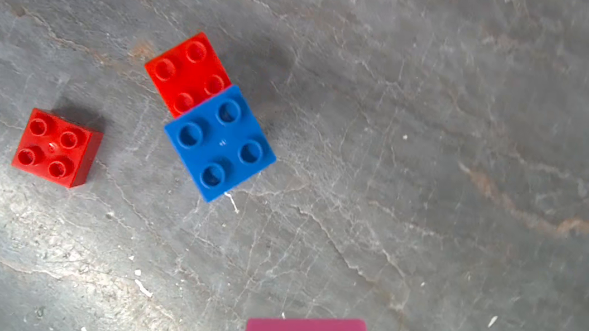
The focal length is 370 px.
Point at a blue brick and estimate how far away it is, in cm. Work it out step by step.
Location: (216, 137)
Endpoints: (184, 164), (257, 122)
Apparent size = √((257 − 184)² + (164 − 122)²) = 84 px
Real size ≈ 3.1 cm
Depth = focal length × real size / apparent size = 370 × 3.1 / 84 = 13.7 cm
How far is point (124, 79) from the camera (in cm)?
22.5
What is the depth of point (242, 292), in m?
0.24
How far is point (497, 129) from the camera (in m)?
0.27
